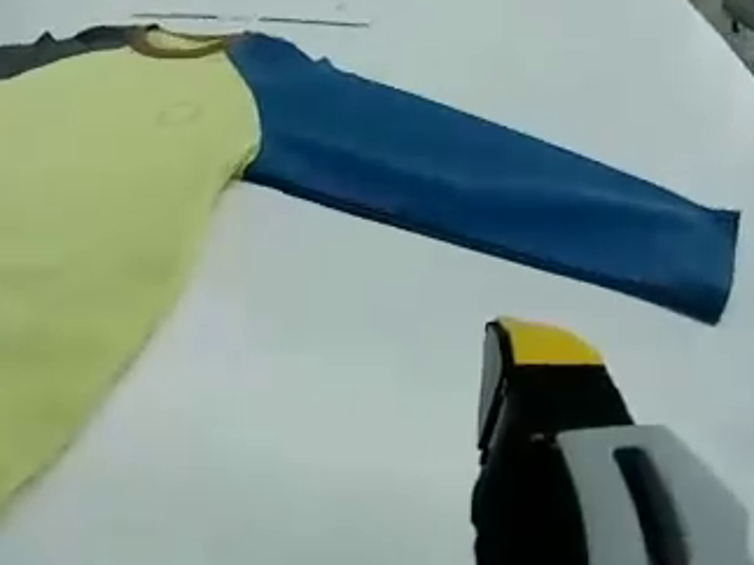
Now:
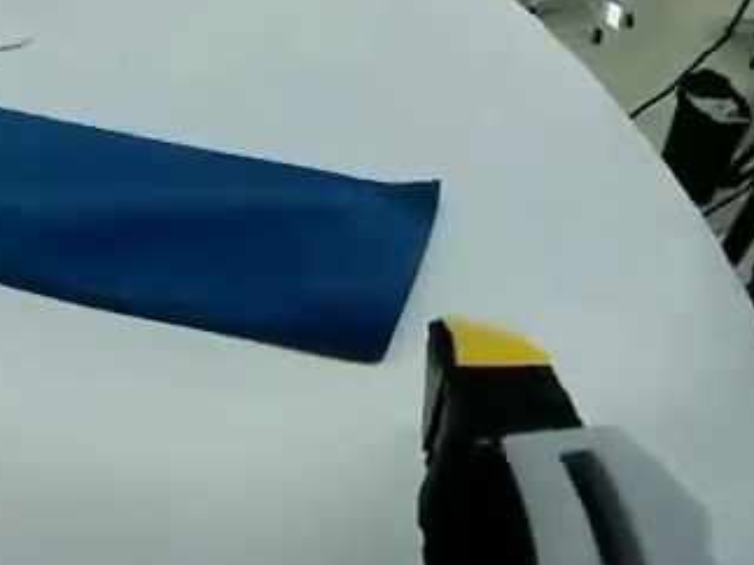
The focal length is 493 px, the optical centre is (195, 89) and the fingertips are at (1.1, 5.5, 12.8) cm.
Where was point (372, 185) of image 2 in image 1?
[697, 206]
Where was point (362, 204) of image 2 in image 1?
[696, 219]
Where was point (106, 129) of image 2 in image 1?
[478, 117]
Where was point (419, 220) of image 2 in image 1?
[728, 239]
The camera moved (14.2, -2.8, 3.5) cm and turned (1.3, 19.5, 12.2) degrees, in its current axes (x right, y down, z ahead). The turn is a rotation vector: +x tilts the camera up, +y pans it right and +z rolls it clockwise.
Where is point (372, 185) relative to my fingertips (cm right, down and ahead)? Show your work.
Match in image 1: (697, 206)
Lens distortion: too large to triangulate
Depth ~ 21.6 cm
Right of the camera ~ 8.2 cm
Down from the camera ~ 4.5 cm
From the fingertips = (right, down, depth) - fingertips = (8.2, 4.5, 21.6) - (1.1, 5.5, 12.8) = (7.1, -1.0, 8.8) cm
Between the fingers? no
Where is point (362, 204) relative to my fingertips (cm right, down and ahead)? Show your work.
Match in image 1: (696, 219)
Lens distortion: too large to triangulate
Depth ~ 20.6 cm
Right of the camera ~ 7.4 cm
Down from the camera ~ 5.1 cm
From the fingertips = (right, down, depth) - fingertips = (7.4, 5.1, 20.6) - (1.1, 5.5, 12.8) = (6.3, -0.4, 7.8) cm
Between the fingers? no
